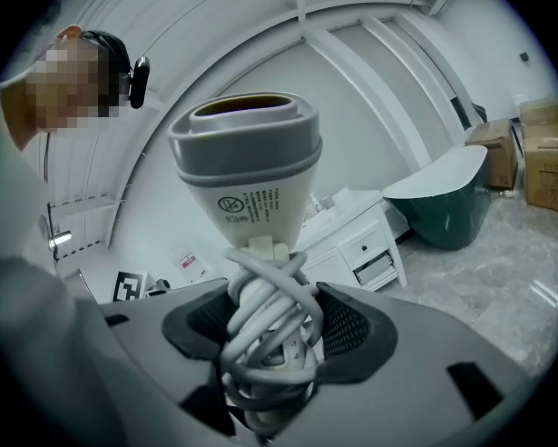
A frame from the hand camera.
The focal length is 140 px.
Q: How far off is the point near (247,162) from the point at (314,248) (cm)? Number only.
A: 80.5
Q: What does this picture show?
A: A gripper with dark pads holds a white and grey appliance bundled in its own cord, with a person at the left and a white cabinet, a green and white tub-like object and cardboard boxes behind.
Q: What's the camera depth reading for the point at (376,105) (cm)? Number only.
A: 96.7
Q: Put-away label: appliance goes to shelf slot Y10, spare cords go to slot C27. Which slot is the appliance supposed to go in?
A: The appliance should go in shelf slot Y10.
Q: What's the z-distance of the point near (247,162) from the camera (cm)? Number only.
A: 4.9
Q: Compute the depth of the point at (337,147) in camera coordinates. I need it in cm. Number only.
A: 119.2
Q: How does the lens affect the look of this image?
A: It is a wide fisheye view that curves straight lines and leaves the corners dark.
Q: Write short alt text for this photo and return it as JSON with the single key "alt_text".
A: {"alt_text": "A gripper holding a white and grey appliance with its cord wrapped around it, in a white room"}
